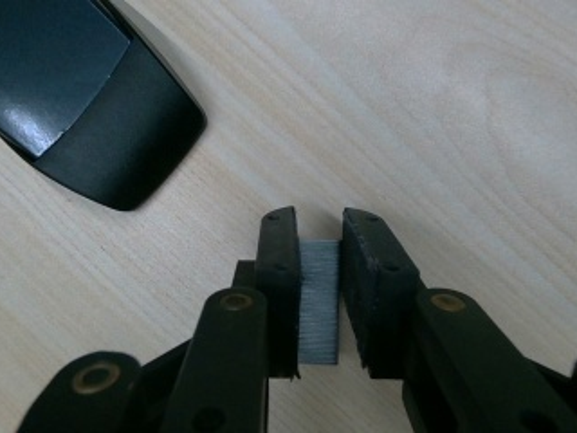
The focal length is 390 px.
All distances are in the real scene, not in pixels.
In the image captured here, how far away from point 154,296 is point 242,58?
0.253 ft

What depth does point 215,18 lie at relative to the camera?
0.386 feet

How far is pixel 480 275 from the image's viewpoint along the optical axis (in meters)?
0.112

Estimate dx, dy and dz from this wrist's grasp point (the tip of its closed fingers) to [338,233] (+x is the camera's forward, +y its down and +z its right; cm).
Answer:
(-0.2, -0.2, 0.6)

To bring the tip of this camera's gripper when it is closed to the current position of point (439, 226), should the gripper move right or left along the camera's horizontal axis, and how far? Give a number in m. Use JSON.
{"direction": "right", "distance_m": 0.036}

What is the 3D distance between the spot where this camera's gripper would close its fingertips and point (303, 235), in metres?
0.004

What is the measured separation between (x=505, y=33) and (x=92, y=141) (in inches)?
4.71

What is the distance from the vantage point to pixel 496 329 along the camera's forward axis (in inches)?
2.45

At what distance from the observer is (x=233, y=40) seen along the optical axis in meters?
0.117

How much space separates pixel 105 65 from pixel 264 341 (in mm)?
88

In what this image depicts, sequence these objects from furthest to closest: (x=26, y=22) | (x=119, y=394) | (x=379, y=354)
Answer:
(x=26, y=22) → (x=379, y=354) → (x=119, y=394)

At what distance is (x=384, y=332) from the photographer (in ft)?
0.241

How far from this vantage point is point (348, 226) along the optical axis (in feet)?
0.288

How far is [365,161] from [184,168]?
2.12 inches

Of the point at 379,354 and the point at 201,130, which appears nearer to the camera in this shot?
the point at 379,354

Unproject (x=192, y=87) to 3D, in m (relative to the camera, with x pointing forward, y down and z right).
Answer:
(0.118, -0.039, -0.029)

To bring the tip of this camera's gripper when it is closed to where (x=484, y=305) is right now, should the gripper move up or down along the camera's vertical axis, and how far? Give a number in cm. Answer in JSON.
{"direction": "down", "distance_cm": 1.9}

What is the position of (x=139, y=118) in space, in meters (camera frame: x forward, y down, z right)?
(0.107, -0.027, -0.041)

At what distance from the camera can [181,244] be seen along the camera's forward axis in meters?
0.119

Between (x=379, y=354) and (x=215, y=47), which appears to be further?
(x=215, y=47)

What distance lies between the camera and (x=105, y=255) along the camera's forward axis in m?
0.121

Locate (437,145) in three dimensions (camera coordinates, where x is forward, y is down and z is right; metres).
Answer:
(0.113, -0.020, 0.043)

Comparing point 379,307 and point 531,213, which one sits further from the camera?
point 531,213

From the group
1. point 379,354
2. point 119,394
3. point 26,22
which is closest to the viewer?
point 119,394

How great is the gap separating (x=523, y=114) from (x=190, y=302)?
0.365ft

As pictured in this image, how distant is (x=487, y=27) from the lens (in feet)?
0.365
